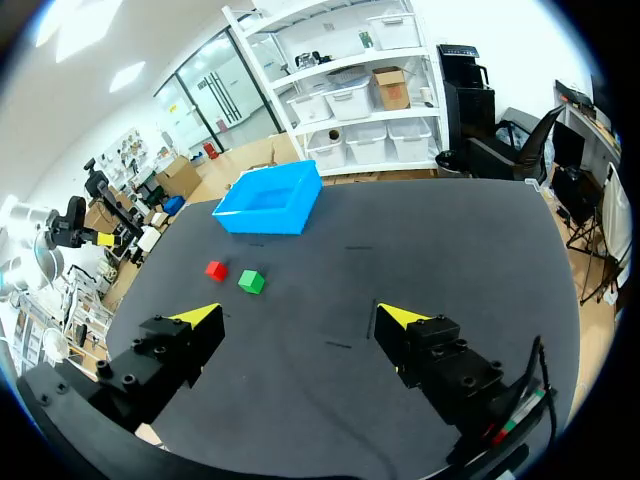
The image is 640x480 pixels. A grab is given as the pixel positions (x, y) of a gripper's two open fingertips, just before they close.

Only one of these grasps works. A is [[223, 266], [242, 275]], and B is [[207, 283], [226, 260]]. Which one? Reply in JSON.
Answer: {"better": "B", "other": "finger_hits_object"}

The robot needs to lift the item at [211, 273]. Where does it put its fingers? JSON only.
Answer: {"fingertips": [[210, 282], [226, 262]]}

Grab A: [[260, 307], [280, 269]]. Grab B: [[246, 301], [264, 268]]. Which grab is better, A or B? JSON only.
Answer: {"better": "B", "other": "misses"}

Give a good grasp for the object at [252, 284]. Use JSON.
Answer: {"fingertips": [[248, 303], [260, 267]]}

